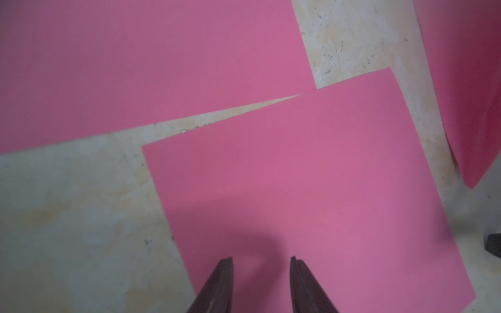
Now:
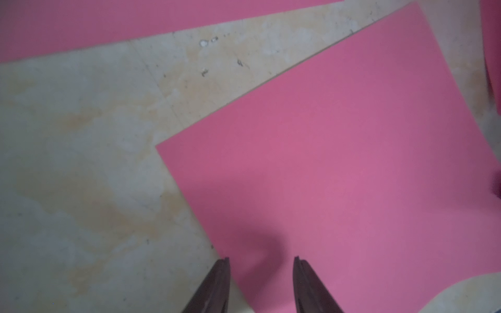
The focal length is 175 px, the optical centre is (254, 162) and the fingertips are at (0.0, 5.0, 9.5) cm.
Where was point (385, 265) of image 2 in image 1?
out of view
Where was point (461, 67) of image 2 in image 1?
[426, 142]
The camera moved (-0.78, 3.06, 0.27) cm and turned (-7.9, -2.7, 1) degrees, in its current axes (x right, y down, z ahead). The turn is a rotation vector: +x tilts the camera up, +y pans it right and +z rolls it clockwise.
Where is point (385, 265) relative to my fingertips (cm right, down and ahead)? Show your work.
Match in image 1: out of view, so can't triangulate
Depth ≈ 12.1 cm
Right of the camera ≈ 9.0 cm
Down from the camera ≈ 6.6 cm
From the fingertips = (right, down, depth) - fingertips = (9.0, 6.6, 12.1) - (0.0, 5.0, 9.5) = (9.0, 1.6, 2.6) cm
Would closing now pinch that exact spot? no
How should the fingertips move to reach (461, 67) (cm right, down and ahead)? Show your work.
Match in image 1: (426, 142)
Lens distortion: small, but non-square pixels can throw off triangulation
Depth ≈ 13.0 cm
Right of the camera ≈ 15.4 cm
Down from the camera ≈ -6.7 cm
From the fingertips = (right, down, depth) - fingertips = (15.4, -6.7, 13.0) - (0.0, 5.0, 9.5) = (15.4, -11.7, 3.5) cm
Would closing now pinch that exact spot? no
